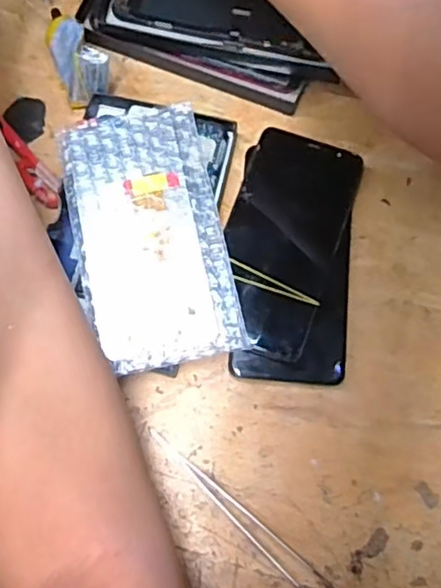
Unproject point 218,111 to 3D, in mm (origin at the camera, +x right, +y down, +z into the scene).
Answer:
(-1, -131, 441)

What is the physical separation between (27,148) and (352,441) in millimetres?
292

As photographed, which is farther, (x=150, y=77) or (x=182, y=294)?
(x=150, y=77)

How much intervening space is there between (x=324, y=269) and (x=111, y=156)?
15.5 cm

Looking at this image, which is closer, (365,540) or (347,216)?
(365,540)

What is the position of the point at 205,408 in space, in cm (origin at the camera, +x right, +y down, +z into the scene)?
(-0.9, 7.2, 37.5)

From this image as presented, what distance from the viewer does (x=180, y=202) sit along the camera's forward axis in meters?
0.388

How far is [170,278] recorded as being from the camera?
37.0cm

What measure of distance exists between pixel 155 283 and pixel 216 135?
11.5cm

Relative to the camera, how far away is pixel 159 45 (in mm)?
441

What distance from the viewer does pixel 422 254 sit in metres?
0.406

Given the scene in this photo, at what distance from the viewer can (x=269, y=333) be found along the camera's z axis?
0.373 metres

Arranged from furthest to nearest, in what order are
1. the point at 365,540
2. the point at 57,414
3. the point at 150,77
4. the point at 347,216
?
1. the point at 150,77
2. the point at 347,216
3. the point at 365,540
4. the point at 57,414

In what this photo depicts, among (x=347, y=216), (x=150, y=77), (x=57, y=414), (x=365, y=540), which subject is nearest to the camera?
(x=57, y=414)

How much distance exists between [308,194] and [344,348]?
10.4 cm

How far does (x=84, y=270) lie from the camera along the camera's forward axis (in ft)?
1.225

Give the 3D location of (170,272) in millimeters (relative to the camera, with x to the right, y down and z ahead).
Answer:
(-31, -13, 372)

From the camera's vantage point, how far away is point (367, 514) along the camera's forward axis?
0.354 metres

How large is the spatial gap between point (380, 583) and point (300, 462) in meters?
0.081

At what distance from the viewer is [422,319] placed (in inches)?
15.39

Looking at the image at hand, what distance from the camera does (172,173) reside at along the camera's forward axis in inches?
15.52

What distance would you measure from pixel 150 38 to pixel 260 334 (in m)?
0.230

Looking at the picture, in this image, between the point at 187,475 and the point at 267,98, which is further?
the point at 267,98
